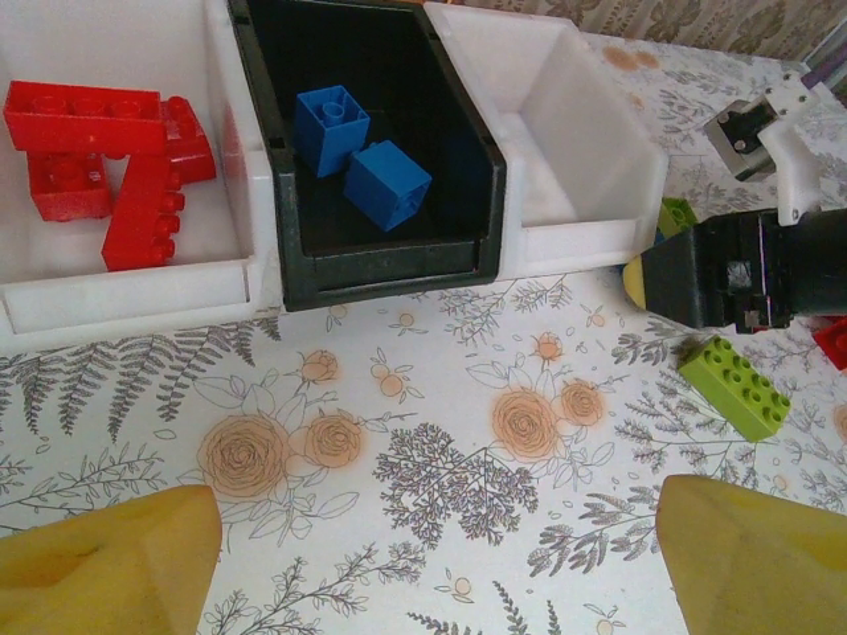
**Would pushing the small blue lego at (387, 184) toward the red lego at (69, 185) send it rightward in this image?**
No

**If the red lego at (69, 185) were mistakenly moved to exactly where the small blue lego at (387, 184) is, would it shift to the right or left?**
Right

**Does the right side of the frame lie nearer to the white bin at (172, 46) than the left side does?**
No

